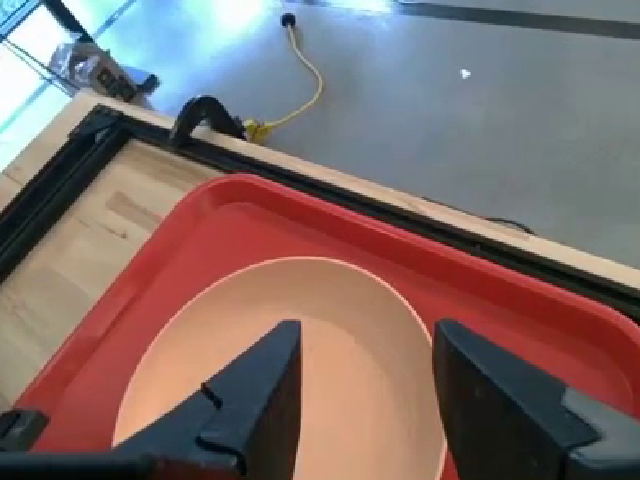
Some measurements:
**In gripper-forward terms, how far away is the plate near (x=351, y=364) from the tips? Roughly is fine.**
About 10 inches

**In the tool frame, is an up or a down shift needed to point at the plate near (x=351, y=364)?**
Down

